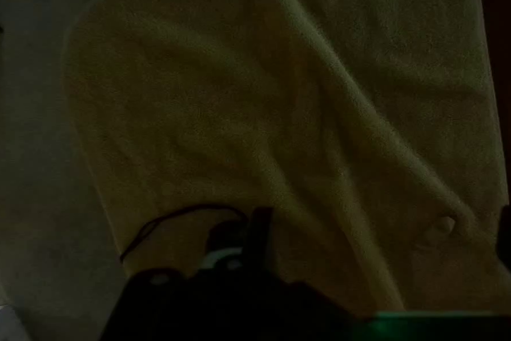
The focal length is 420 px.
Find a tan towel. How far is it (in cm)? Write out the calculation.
Position in the image: (277, 81)
Edge pixels: (82, 140), (498, 130)
Span in pixels = √((498 - 82)² + (140 - 130)²) = 416 px
True span ≈ 60.8 cm
Distance = focal length · true span / span in pixels = 420 · 60.8 / 416 = 61.4 cm
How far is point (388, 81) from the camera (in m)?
0.567
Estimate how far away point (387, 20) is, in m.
0.551
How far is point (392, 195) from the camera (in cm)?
59.3
